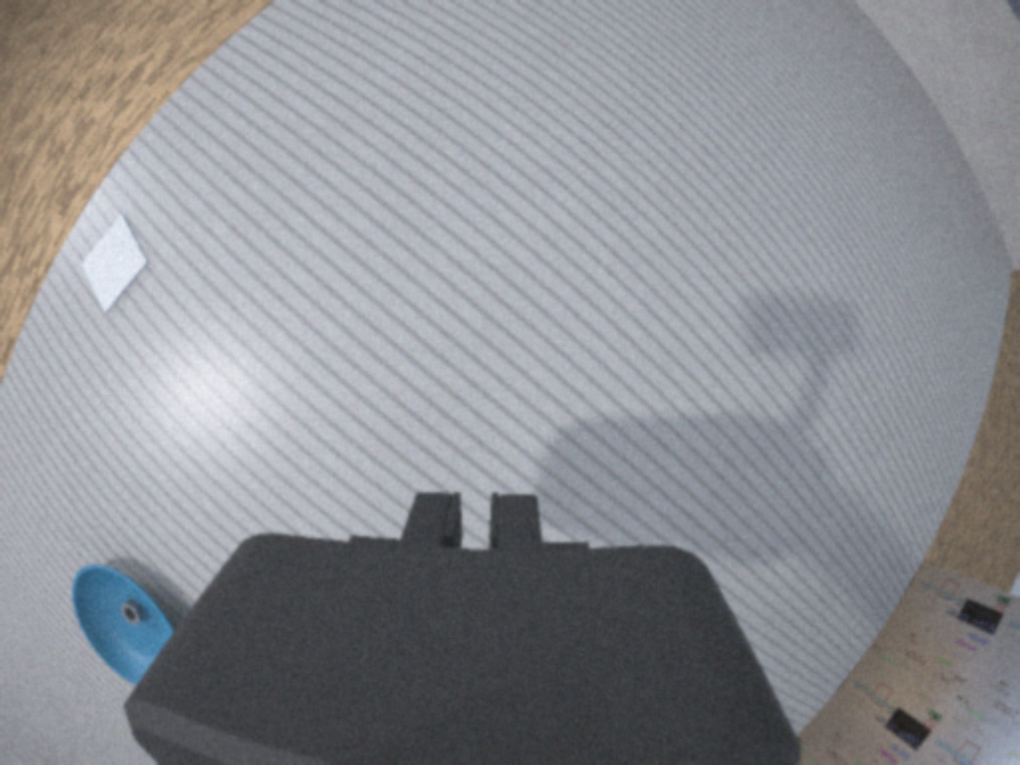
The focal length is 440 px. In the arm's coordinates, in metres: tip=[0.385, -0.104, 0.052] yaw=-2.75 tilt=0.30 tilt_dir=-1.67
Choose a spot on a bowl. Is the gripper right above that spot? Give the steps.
Bowl: pixel (108, 624)
Going straight down, the gripper lands at: (464, 459)
Gap right in the image ≈ -0.274 m
Gap up in the image ≈ -0.137 m
Image right, in the arm's axes = (cos(yaw), sin(yaw)) = (cos(-2.75), sin(-2.75)) = (-0.924, -0.382)
Image up, in the arm's axes = (-sin(yaw), cos(yaw)) = (0.382, -0.924)
Move = gap right × image right + gap up × image up = -0.274 × (-0.924, -0.382) + (-0.137) × (0.382, -0.924) = (0.201, 0.231) m
New position = tip + move = (0.385, -0.104) + (0.201, 0.231) = (0.586, 0.127) m
Length of the move = √(0.201² + 0.231²) = 0.306 m
Lined up (within 0.02 m)? 0.306 ≥ 0.02, so no
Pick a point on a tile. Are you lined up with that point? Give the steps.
Tile: pixel (114, 263)
Going straight down, the gripper lands at: (464, 459)
Gap right in the image ≈ -0.228 m
Gap up in the image ≈ 0.116 m
Image right, in the arm's axes = (cos(yaw), sin(yaw)) = (cos(-2.75), sin(-2.75)) = (-0.924, -0.382)
Image up, in the arm's axes = (-sin(yaw), cos(yaw)) = (0.382, -0.924)
Move = gap right × image right + gap up × image up = -0.228 × (-0.924, -0.382) + 0.116 × (0.382, -0.924) = (0.255, -0.020) m
New position = tip + move = (0.385, -0.104) + (0.255, -0.020) = (0.640, -0.124) m
Length of the move = √(0.255² + (-0.020)²) = 0.256 m
Lined up (within 0.02 m)? 0.256 ≥ 0.02, so no
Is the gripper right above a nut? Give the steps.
Nut: pixel (132, 612)
Going straight down, the gripper lands at: (464, 459)
Gap right in the image ≈ -0.240 m
Gap up in the image ≈ -0.118 m
Image right, in the arm's axes = (cos(yaw), sin(yaw)) = (cos(-2.75), sin(-2.75)) = (-0.924, -0.382)
Image up, in the arm's axes = (-sin(yaw), cos(yaw)) = (0.382, -0.924)
Move = gap right × image right + gap up × image up = -0.240 × (-0.924, -0.382) + (-0.118) × (0.382, -0.924) = (0.177, 0.201) m
New position = tip + move = (0.385, -0.104) + (0.177, 0.201) = (0.562, 0.097) m
Length of the move = √(0.177² + 0.201²) = 0.268 m
Lined up (within 0.02 m)? 0.268 ≥ 0.02, so no
